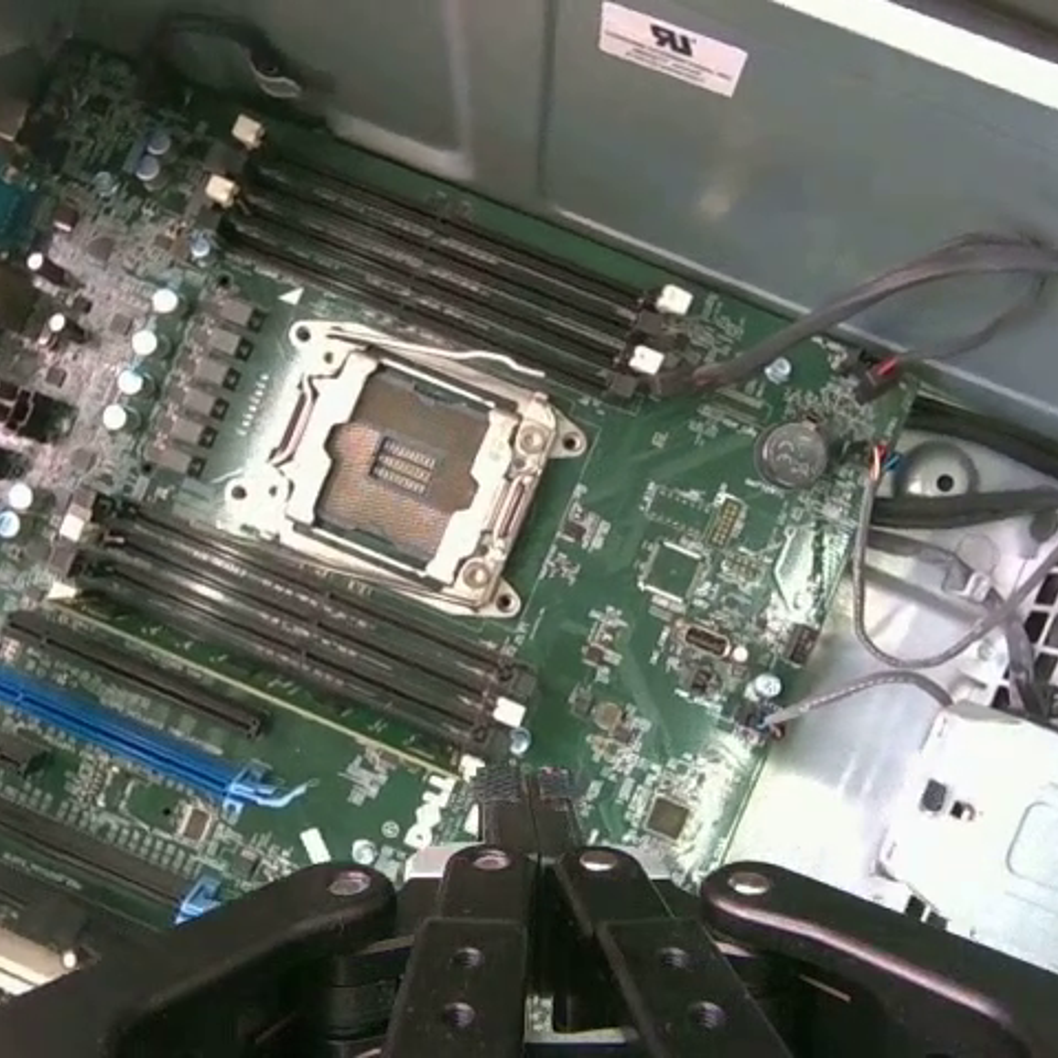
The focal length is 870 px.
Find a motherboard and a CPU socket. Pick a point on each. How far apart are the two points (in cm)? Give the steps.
Motherboard: at (320, 516), depth ≈ 28.1 cm
CPU socket: at (400, 479), depth ≈ 28.1 cm
Gap across the image ≈ 2.8 cm
Depth gap = 28.1 − 28.1 = 0.0 cm
Straight-line distance = √(gap across the image² + depth gap²) = √(2.8² + 0.0²) = 2.8 cm
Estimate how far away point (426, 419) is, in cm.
28.0
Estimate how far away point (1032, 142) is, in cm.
15.9
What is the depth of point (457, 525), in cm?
27.6
